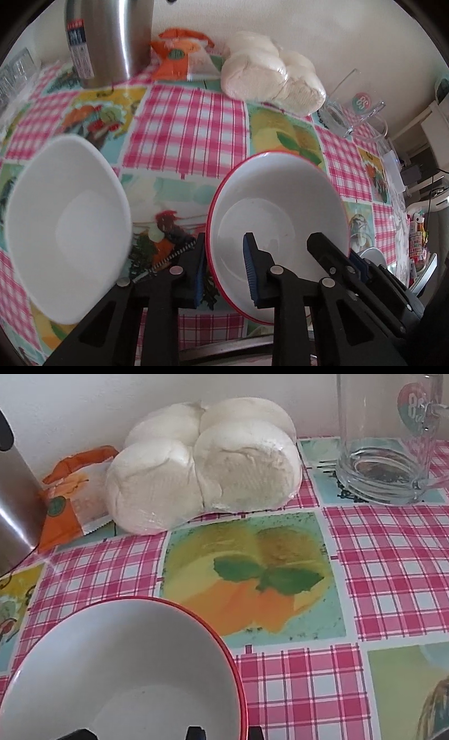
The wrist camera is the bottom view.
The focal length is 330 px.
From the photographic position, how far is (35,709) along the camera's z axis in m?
0.131

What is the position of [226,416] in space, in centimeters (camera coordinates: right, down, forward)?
(0.1, -11.3, 24.4)

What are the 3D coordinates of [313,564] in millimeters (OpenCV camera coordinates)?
(57, 4, 206)

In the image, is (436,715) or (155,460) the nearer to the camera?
(436,715)

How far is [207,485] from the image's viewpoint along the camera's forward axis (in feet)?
0.772

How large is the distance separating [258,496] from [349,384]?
113 millimetres

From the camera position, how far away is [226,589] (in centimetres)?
20.7

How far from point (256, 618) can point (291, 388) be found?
289 millimetres

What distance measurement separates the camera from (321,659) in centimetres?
16.1

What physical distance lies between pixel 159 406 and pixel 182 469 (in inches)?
7.46

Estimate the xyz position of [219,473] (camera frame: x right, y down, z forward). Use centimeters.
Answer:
(-0.3, -6.0, 22.9)

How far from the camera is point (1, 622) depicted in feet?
0.803

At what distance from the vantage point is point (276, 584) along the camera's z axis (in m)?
0.201

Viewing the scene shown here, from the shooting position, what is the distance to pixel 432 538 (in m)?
0.208

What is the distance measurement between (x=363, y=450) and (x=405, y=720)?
0.201 meters

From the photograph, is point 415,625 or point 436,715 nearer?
point 436,715

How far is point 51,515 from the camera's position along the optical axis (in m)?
0.271

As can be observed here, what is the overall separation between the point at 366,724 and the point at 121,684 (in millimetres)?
130

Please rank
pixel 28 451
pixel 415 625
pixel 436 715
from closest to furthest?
pixel 436 715 → pixel 415 625 → pixel 28 451

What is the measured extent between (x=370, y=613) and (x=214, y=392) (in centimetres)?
30.1

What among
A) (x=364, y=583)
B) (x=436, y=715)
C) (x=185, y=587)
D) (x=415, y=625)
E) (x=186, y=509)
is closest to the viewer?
(x=436, y=715)

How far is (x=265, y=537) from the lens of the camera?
0.766 ft

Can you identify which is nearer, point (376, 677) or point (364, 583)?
point (376, 677)
